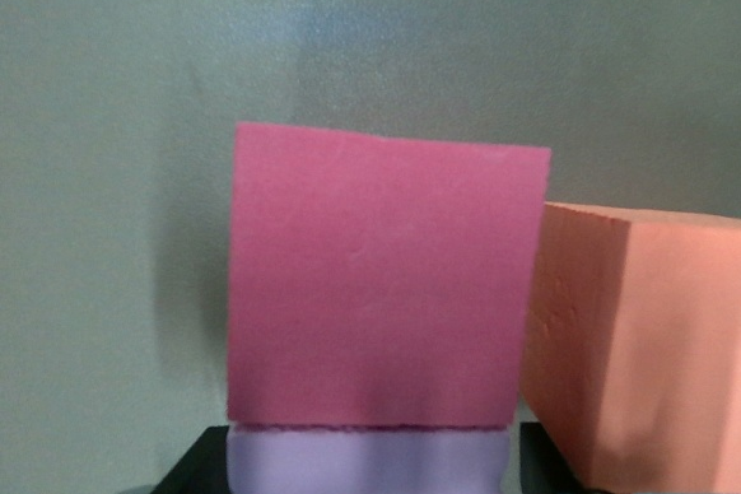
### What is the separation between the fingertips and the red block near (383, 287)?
8.7 cm

